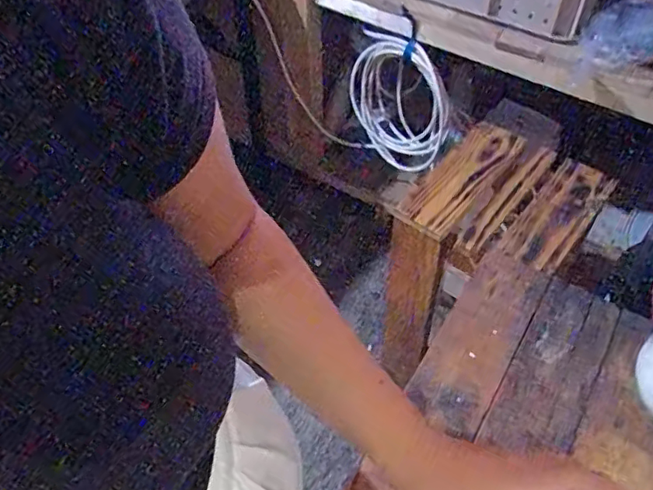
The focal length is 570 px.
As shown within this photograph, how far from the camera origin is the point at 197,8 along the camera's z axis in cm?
113.9

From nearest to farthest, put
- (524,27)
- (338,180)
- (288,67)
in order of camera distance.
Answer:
(524,27), (288,67), (338,180)

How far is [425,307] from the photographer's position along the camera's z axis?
98.9 centimetres

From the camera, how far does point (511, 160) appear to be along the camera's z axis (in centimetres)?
102.0

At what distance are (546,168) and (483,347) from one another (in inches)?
19.50

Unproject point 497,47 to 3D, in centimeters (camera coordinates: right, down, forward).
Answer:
(33.7, -38.7, 109.6)

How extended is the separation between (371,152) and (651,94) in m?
0.636

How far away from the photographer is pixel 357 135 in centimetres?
141.6

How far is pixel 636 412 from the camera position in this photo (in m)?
0.564

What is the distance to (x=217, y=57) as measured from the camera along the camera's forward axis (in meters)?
1.145

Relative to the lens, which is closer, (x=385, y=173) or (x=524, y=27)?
(x=524, y=27)

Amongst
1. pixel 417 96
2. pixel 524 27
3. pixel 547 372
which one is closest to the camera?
pixel 547 372

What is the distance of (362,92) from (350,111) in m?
0.065

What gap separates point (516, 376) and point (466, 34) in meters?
0.772

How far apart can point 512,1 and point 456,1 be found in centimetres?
10.4

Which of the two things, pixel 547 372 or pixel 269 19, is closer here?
pixel 547 372

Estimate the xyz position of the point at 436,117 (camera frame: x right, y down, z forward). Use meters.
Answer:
(0.243, -0.282, 1.238)

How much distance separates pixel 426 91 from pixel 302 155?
0.473 m

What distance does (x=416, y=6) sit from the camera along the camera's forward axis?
44.45 inches

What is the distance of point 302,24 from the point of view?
1.305 meters

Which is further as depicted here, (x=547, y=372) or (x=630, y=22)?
(x=630, y=22)

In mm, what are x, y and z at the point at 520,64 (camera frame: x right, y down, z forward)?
(386, -358, 1107)

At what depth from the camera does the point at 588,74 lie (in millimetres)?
1075
